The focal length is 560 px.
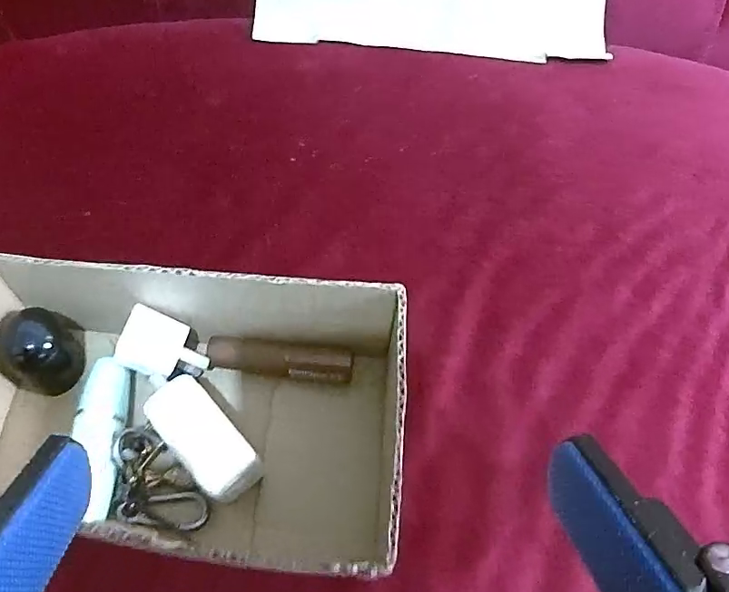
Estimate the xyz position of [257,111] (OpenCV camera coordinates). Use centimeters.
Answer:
(-7.6, -13.3, 38.2)

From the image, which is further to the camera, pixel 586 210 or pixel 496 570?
pixel 586 210

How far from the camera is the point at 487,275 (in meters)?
0.317

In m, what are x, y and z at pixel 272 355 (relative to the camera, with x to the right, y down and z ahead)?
(-0.046, 0.030, 0.276)

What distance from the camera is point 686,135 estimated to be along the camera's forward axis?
1.254ft

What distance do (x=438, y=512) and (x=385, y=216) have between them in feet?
0.574

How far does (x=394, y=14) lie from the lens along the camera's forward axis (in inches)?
16.62

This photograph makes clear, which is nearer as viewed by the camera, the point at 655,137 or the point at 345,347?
the point at 345,347

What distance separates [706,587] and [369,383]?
0.220 m

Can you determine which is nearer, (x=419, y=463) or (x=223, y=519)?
(x=223, y=519)

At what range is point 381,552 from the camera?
0.641 ft

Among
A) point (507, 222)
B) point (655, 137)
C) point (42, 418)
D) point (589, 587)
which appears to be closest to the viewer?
point (589, 587)

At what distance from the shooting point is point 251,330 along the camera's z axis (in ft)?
0.892

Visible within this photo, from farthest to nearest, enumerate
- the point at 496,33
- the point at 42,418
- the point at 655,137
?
the point at 496,33
the point at 655,137
the point at 42,418

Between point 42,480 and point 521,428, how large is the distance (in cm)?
23.6

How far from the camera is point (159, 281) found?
0.240 metres

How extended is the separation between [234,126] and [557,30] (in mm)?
287

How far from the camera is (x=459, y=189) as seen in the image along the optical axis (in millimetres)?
347

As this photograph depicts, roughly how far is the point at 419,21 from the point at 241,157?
19.7cm

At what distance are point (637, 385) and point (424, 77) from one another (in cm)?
27.0

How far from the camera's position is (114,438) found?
0.243 meters

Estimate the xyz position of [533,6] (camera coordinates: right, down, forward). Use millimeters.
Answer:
(150, -247, 421)

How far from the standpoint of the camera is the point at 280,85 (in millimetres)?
398
